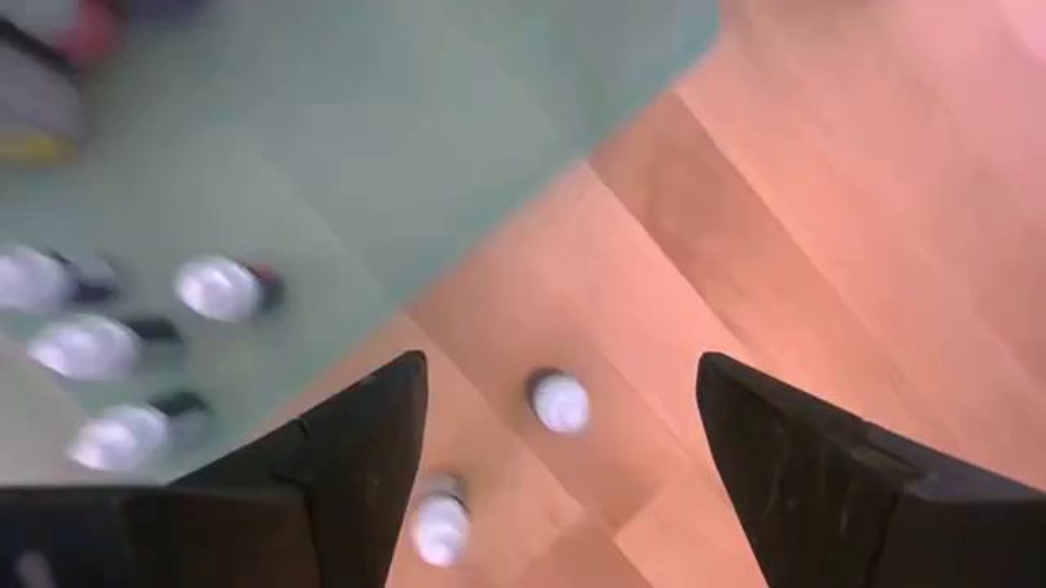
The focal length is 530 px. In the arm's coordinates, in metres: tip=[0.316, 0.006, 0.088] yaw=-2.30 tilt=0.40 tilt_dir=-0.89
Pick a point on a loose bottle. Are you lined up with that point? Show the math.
Loose bottle: at (558, 400)
Going straight down, the gripper lands at: (531, 351)
Gap right in the image ≈ 0.007 m
Gap up in the image ≈ -0.015 m
Image right, in the arm's axes = (cos(yaw), sin(yaw)) = (cos(-2.30), sin(-2.30)) = (-0.666, -0.746)
Image up, in the arm's axes = (-sin(yaw), cos(yaw)) = (0.746, -0.666)
Move = gap right × image right + gap up × image up = 0.007 × (-0.666, -0.746) + (-0.015) × (0.746, -0.666) = (-0.016, 0.005) m
Target = tip + move = (0.316, 0.006) + (-0.016, 0.005) = (0.300, 0.011) m
Length of the move = √((-0.016)² + 0.005²) = 0.017 m
Lined up (within 0.02 m)? 0.017 < 0.02, so yes
